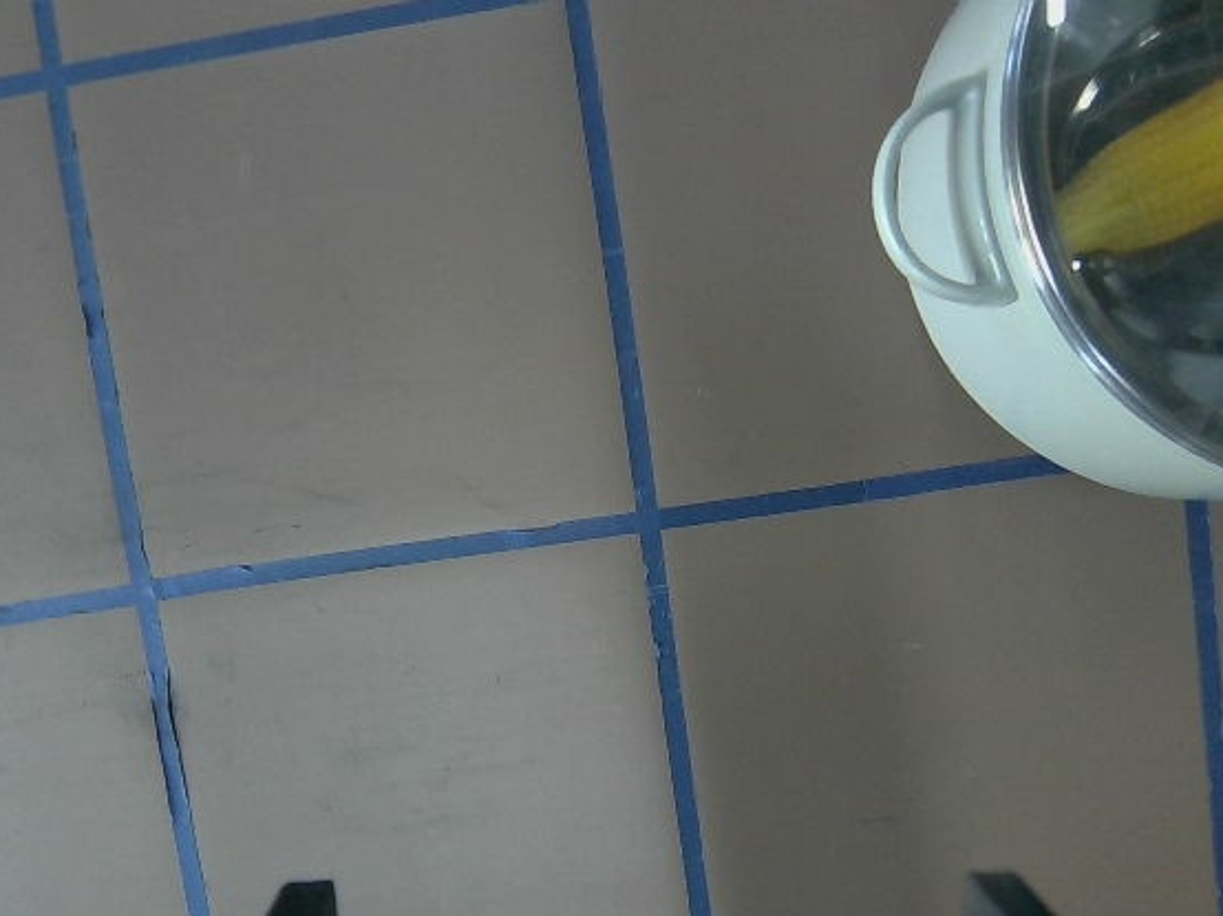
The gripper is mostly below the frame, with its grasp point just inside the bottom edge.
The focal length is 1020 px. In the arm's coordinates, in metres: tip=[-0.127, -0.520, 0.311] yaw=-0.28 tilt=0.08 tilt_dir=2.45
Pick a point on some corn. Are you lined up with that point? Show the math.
Corn: at (1182, 175)
Where the gripper would land: (637, 608)
Error right in the picture ≈ 0.190 m
Error up in the picture ≈ 0.167 m
Picture right, in the arm's axes = (cos(yaw), sin(yaw)) = (cos(-0.28), sin(-0.28)) = (0.961, -0.276)
Picture up, in the arm's axes = (-sin(yaw), cos(yaw)) = (0.276, 0.961)
Move = error right × picture right + error up × picture up = 0.190 × (0.961, -0.276) + 0.167 × (0.276, 0.961) = (0.229, 0.108) m
Goal = tip + move = (-0.127, -0.520) + (0.229, 0.108) = (0.102, -0.412) m
Length of the move = √(0.229² + 0.108²) = 0.253 m
Lined up (within 0.02 m)? 0.253 ≥ 0.02, so no
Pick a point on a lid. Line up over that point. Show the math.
Lid: at (1133, 98)
Where the gripper would land: (637, 608)
Error right in the picture ≈ 0.186 m
Error up in the picture ≈ 0.203 m
Picture right, in the arm's axes = (cos(yaw), sin(yaw)) = (cos(-0.28), sin(-0.28)) = (0.961, -0.276)
Picture up, in the arm's axes = (-sin(yaw), cos(yaw)) = (0.276, 0.961)
Move = error right × picture right + error up × picture up = 0.186 × (0.961, -0.276) + 0.203 × (0.276, 0.961) = (0.235, 0.144) m
Goal = tip + move = (-0.127, -0.520) + (0.235, 0.144) = (0.108, -0.376) m
Length of the move = √(0.235² + 0.144²) = 0.276 m
Lined up before the move (within 0.02 m)? 0.276 ≥ 0.02, so no
